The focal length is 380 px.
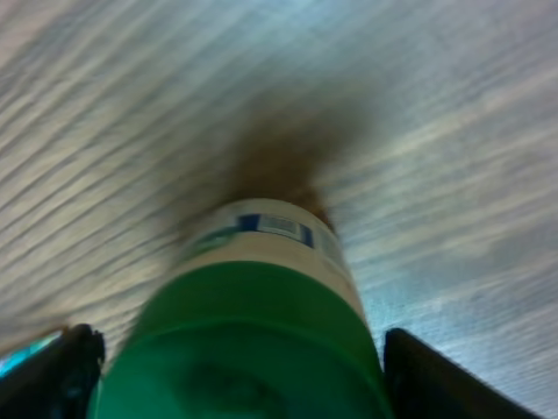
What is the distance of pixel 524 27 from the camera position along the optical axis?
13.1 centimetres

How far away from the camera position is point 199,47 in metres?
0.134

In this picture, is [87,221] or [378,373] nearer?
[378,373]

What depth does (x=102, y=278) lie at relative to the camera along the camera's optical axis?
0.528ft

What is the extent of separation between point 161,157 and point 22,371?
95 millimetres

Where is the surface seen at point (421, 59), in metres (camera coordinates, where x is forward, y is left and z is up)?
(0.135, -0.049, 0.052)

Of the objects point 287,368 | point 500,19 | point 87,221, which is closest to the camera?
point 287,368

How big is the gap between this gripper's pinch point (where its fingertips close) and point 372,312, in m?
0.083

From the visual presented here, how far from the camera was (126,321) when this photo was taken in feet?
0.547

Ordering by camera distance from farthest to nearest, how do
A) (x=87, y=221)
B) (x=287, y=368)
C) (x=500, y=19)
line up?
(x=87, y=221) > (x=500, y=19) > (x=287, y=368)

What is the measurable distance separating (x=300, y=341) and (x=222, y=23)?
0.113 metres

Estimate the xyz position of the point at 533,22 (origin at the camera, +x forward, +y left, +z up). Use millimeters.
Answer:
(131, -84, 62)

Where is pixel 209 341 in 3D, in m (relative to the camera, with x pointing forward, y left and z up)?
(0.064, 0.012, -0.023)

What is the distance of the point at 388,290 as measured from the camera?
160 millimetres

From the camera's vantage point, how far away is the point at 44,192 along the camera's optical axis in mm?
150

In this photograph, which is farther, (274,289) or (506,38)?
(506,38)

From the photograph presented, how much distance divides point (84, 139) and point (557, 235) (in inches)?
7.39

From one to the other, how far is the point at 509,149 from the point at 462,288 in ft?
0.187

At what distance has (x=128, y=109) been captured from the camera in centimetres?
14.0

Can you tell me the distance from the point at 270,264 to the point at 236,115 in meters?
0.076

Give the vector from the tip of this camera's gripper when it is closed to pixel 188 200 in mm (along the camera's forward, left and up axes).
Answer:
(56, 29, 38)

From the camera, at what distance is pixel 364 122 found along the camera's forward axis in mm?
141

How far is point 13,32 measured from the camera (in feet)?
0.434

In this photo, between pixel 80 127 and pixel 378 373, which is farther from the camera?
pixel 80 127

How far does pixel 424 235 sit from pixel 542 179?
4.6 centimetres

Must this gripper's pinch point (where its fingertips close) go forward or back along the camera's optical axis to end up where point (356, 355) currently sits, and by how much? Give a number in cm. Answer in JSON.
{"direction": "back", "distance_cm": 2.5}

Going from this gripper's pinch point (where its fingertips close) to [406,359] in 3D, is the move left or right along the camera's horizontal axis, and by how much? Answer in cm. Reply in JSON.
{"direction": "right", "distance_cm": 3.5}
